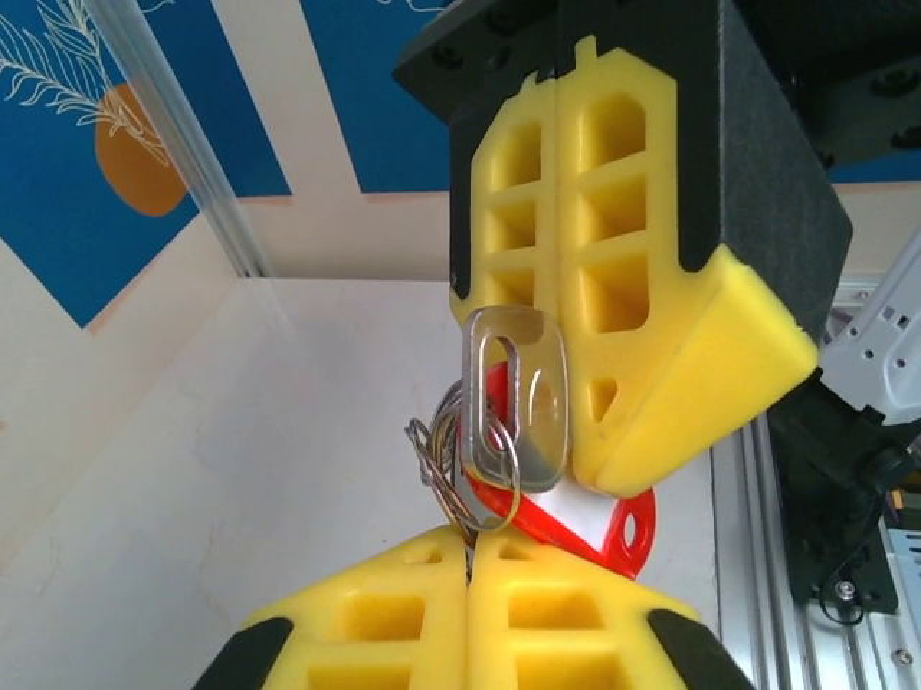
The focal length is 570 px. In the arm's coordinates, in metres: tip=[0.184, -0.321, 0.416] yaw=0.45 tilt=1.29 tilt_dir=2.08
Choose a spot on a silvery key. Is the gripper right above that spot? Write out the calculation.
Silvery key: pixel (521, 403)
Spot straight below the gripper: (470, 554)
Gap right in the image ≈ 0.012 m
Gap up in the image ≈ 0.006 m
Image right, in the arm's axes = (cos(yaw), sin(yaw)) = (cos(0.45), sin(0.45)) = (0.900, 0.435)
Image up, in the arm's axes = (-sin(yaw), cos(yaw)) = (-0.435, 0.900)
Move = gap right · image right + gap up · image up = 0.012 · (0.900, 0.435) + 0.006 · (-0.435, 0.900) = (0.008, 0.011) m
Target = tip + move = (0.184, -0.321) + (0.008, 0.011) = (0.192, -0.310) m
Distance to move = √(0.008² + 0.011²) = 0.014 m
Lined up (within 0.02 m)? 0.014 < 0.02, so yes
